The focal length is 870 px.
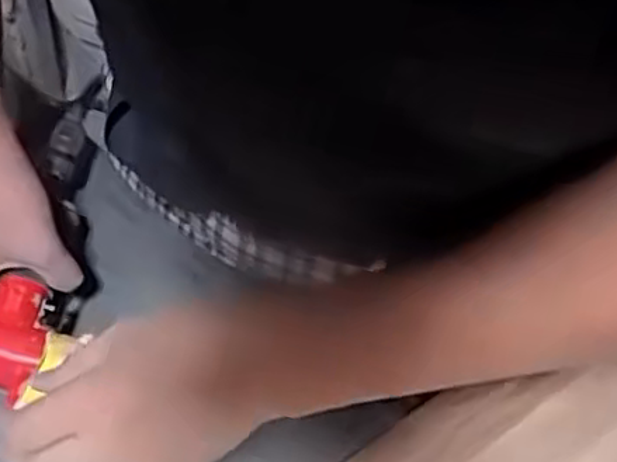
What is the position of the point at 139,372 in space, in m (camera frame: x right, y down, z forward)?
(-0.072, 0.061, 0.363)

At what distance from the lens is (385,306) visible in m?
0.362

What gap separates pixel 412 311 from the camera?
0.356 meters

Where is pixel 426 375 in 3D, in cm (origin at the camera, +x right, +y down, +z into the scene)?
(4.6, 5.8, 35.1)

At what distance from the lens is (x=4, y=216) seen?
49.4cm

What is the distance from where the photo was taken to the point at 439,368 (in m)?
0.351

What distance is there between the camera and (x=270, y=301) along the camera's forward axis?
376 mm

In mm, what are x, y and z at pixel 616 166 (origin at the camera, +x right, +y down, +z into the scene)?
(109, -22, 330)

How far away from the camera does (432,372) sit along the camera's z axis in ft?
1.151

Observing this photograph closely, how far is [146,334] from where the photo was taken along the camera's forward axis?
367 mm

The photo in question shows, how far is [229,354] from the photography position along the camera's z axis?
37.3 cm

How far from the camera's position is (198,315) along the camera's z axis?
37.2 centimetres
